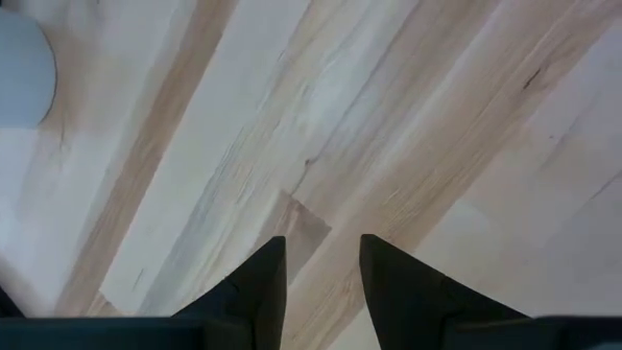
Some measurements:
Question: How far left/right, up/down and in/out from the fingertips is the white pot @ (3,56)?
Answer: left: 22.8 cm; up: 6.5 cm; forward: 17.5 cm

